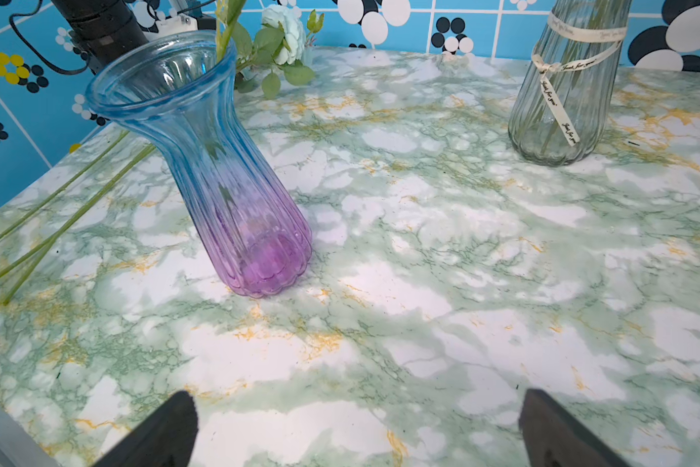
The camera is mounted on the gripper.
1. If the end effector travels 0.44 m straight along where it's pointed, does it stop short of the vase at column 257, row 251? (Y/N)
N
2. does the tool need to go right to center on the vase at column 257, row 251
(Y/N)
N
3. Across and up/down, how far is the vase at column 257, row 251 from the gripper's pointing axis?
0.086 m left; 0.079 m down
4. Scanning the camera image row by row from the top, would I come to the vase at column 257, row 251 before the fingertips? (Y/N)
Y
